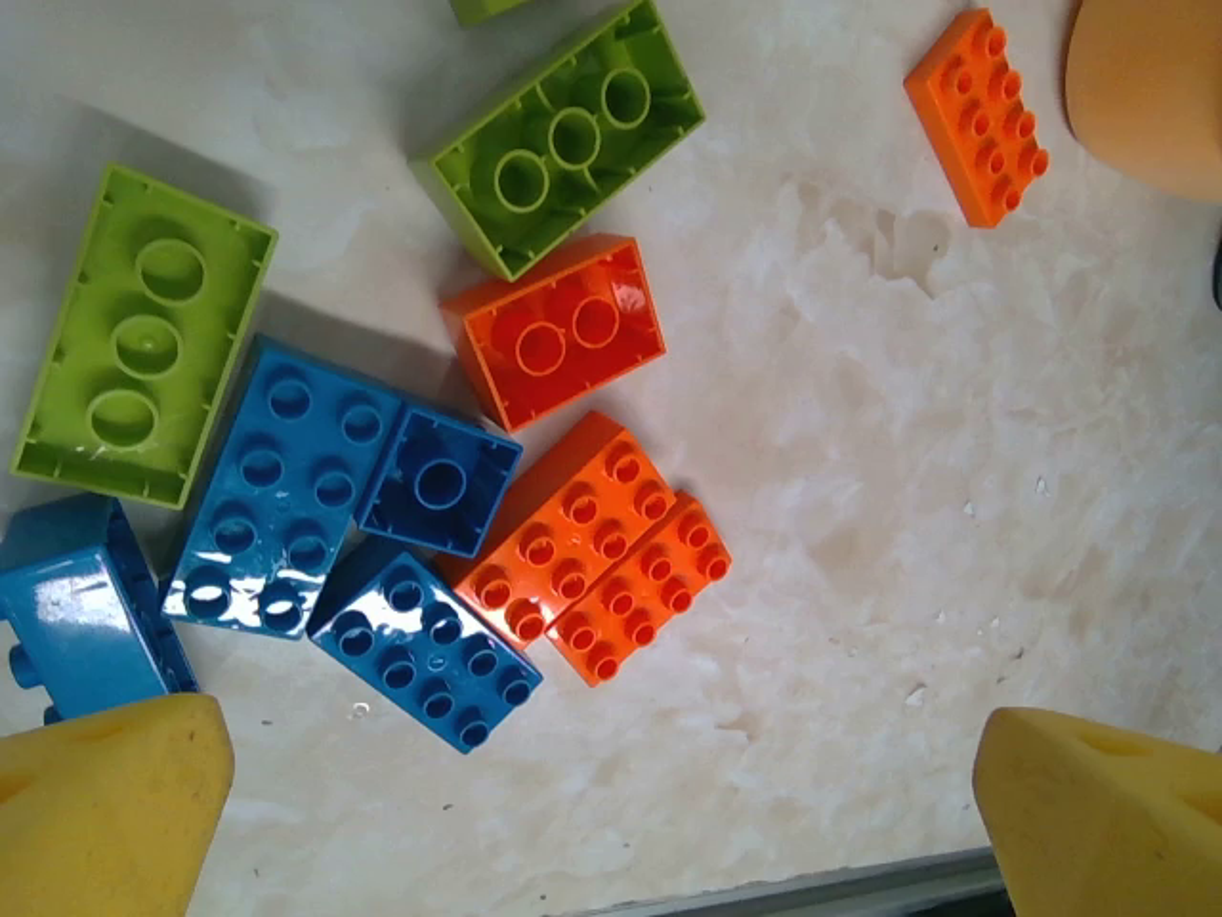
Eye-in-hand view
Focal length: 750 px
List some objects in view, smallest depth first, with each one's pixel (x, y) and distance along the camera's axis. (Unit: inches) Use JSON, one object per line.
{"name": "blue toy brick", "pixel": [79, 598], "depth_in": 5.6}
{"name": "green toy brick", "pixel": [157, 308], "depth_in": 5.9}
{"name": "blue toy brick", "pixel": [306, 438], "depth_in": 6.5}
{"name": "green toy brick", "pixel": [514, 184], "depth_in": 6.7}
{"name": "blue toy brick", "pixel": [440, 486], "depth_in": 7.3}
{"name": "blue toy brick", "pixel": [380, 614], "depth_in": 7.4}
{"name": "orange toy brick", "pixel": [585, 318], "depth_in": 7.4}
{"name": "orange toy brick", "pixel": [581, 507], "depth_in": 8.1}
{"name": "orange toy brick", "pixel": [967, 96], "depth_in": 9.1}
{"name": "orange toy brick", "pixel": [659, 579], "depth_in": 9.3}
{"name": "orange rounded object", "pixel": [1144, 77], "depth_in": 9.4}

